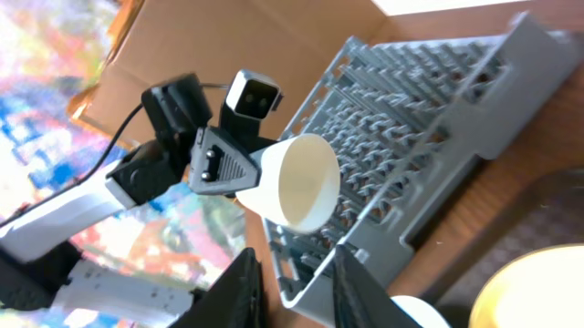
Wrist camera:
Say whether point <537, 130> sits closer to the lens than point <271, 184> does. No
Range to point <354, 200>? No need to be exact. 53 centimetres
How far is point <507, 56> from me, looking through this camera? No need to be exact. 33 centimetres
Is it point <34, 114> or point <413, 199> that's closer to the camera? Point <413, 199>
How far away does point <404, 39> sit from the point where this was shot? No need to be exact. 73 centimetres
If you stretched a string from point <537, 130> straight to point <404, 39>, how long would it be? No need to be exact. 47 centimetres
